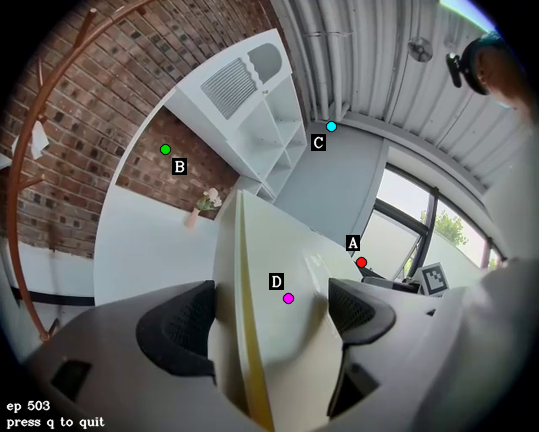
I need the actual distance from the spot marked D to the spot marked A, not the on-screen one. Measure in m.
1.696 m.
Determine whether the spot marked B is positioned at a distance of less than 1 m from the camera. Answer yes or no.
Yes.
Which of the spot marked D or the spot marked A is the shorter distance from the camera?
The spot marked D.
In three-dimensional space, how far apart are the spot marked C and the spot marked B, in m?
1.945 m.
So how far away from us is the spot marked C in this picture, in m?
1.481 m.
